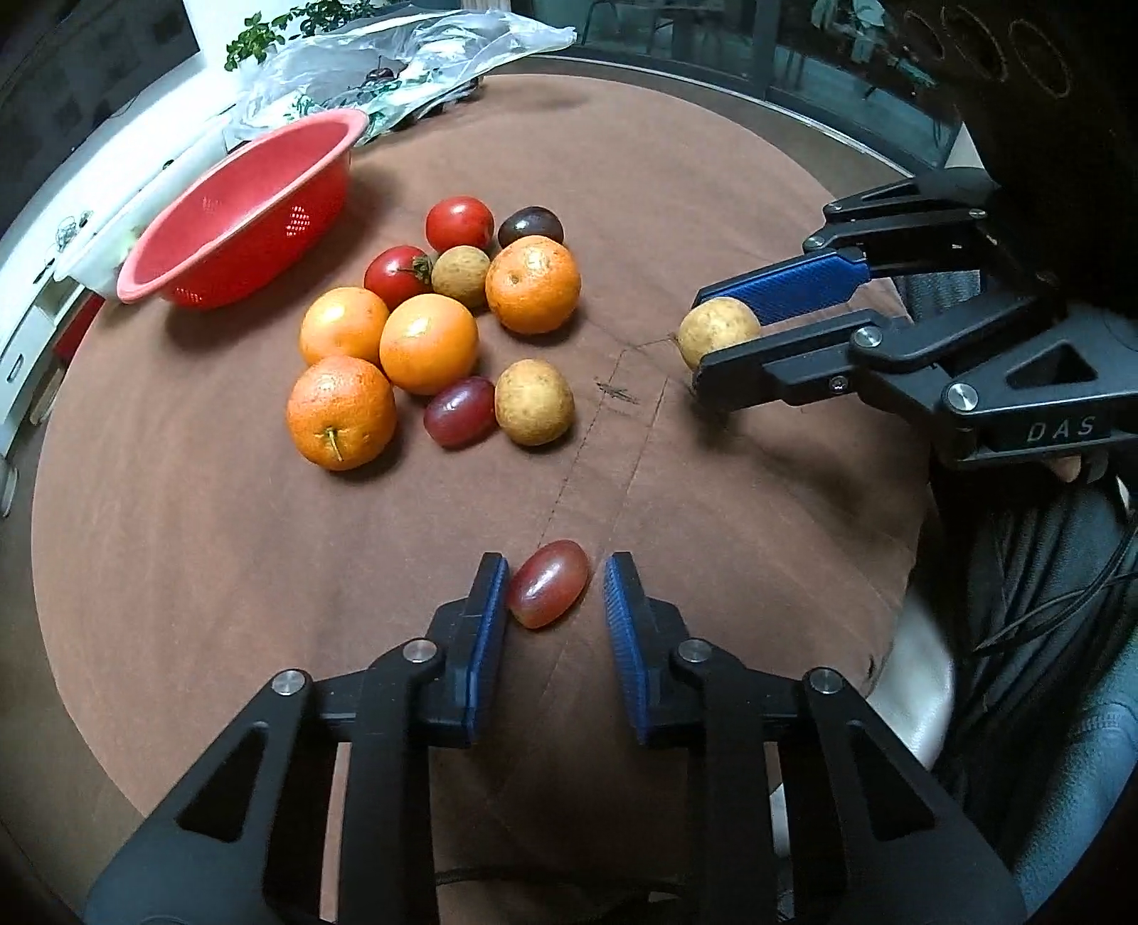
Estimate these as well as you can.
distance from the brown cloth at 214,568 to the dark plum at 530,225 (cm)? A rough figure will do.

22cm

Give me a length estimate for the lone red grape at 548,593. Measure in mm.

31mm

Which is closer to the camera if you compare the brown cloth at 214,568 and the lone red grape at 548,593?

the lone red grape

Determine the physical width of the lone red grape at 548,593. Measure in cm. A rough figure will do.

2cm

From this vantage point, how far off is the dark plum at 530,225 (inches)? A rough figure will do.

8in

